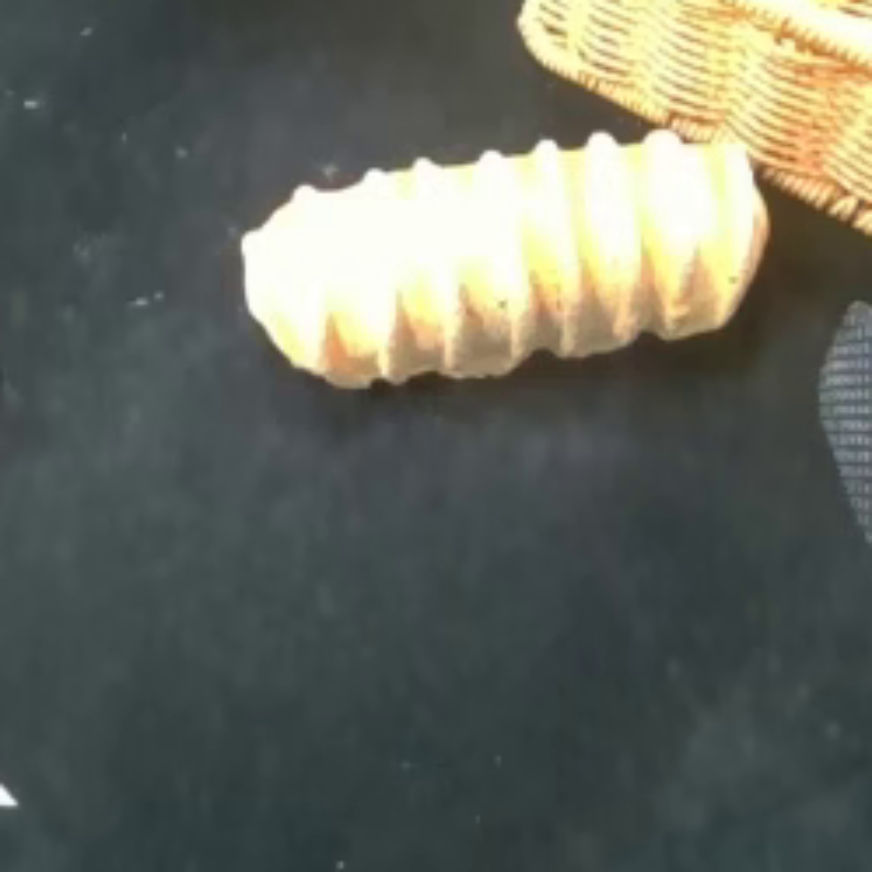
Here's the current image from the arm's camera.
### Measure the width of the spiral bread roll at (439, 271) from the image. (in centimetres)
5.8 cm

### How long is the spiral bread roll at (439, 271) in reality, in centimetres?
14.1 cm

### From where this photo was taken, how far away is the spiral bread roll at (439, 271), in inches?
12.1 in

